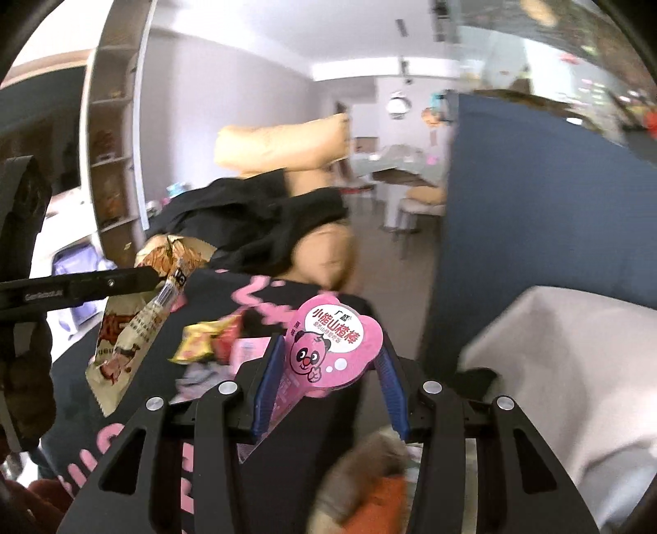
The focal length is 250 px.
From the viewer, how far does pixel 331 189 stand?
67.9cm

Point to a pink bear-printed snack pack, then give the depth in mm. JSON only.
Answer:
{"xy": [334, 344], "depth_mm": 111}

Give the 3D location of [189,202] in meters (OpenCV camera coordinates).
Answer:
(-0.456, -0.245, 0.718)

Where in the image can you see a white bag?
(575, 370)

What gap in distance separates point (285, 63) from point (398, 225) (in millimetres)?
3062

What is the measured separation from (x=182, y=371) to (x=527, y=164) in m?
0.607

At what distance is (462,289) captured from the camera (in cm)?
37.5

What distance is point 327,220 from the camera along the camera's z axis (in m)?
0.646

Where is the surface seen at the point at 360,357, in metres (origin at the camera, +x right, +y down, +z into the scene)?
(0.013, 0.034, 0.104)

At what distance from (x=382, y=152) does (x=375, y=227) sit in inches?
36.13

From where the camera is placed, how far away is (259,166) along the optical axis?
103.5 centimetres

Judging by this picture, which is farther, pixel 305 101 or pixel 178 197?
pixel 305 101

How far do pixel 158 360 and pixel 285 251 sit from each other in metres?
0.427

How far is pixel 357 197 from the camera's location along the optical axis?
3.841 m

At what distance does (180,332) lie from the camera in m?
0.415

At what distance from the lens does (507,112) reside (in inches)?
9.10

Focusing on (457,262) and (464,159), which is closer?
(464,159)

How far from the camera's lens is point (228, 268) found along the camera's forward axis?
24.65 inches

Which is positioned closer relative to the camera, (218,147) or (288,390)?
(288,390)
